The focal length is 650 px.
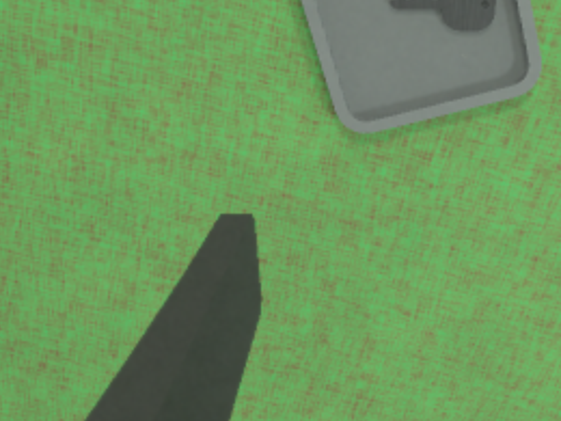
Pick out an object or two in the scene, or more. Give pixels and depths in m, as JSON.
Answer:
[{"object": "key", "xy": [458, 3], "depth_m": 0.309}]

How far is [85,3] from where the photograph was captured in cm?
35.4

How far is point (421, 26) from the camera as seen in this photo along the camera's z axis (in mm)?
321

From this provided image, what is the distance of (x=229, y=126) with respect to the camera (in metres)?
0.37

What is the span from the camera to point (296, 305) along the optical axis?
15.99 inches

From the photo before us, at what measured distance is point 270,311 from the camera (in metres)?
0.41

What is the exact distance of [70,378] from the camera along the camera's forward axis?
46.0 centimetres

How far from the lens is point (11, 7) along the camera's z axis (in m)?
0.36

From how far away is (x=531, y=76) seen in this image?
312 mm
